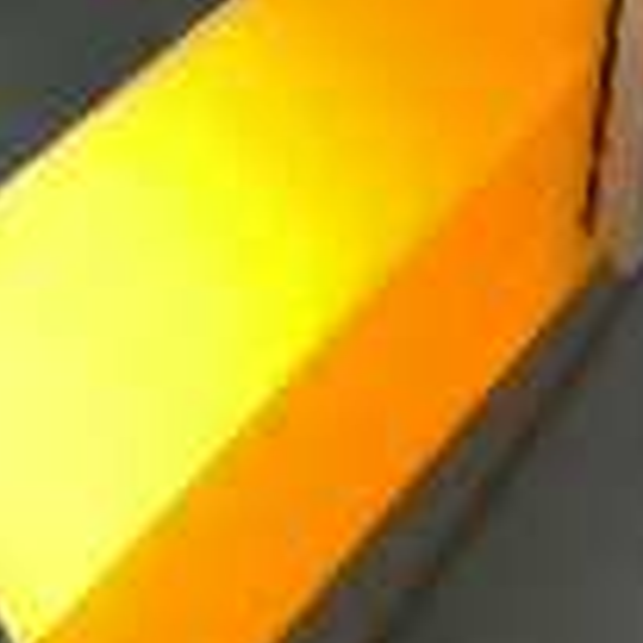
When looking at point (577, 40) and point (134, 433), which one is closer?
point (134, 433)

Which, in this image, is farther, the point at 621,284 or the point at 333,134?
the point at 621,284

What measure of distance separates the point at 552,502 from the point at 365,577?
0.245 ft

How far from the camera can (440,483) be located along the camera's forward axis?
34.3 centimetres

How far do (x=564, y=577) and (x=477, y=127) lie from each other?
24.4cm

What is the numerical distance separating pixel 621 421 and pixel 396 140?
0.267 metres

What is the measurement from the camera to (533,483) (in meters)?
0.358

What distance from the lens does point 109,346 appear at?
11.2 centimetres

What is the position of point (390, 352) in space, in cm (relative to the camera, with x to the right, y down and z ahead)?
(0.9, 0.3, 12.1)

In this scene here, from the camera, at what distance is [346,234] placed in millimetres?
116

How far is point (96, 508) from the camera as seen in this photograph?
104 millimetres

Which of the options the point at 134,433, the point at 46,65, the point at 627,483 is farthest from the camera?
the point at 627,483

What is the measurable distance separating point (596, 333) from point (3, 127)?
0.737 ft

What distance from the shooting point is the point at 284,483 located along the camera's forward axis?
0.117 meters

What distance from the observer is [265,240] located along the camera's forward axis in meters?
0.116

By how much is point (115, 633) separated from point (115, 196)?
0.125ft

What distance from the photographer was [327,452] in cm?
12.1

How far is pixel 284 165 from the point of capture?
0.397 ft

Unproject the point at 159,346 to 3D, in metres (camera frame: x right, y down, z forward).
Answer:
(-0.017, 0.002, 0.111)

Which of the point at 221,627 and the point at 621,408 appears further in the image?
the point at 621,408

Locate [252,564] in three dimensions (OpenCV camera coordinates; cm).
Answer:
(-0.8, 2.2, 12.0)

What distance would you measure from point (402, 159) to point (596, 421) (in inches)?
10.48

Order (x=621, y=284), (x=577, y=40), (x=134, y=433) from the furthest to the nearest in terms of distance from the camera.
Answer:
(x=621, y=284) > (x=577, y=40) > (x=134, y=433)
